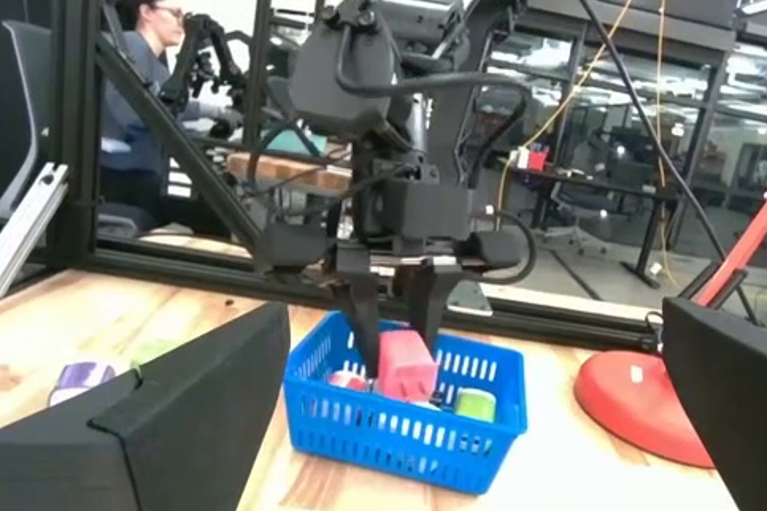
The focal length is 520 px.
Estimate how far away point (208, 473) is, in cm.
7.5
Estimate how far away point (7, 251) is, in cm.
45.0
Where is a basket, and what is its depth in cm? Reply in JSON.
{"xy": [429, 445], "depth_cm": 30.4}
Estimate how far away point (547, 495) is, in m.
0.326
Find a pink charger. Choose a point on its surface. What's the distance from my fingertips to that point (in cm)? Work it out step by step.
Where the fingertips would meet: at (488, 328), depth: about 10.9 cm
Pink charger: at (407, 368), depth: about 32.4 cm
Ahead = object depth - fingertip depth = 32.4 - 10.9 = 21.5 cm
Right of the fingertips: about -3.0 cm
Down from the fingertips: about 6.2 cm
Distance = sqrt(ahead^2 + right^2 + down^2) = sqrt(21.5^2 + (-3.0)^2 + 6.2^2) = 22.6 cm
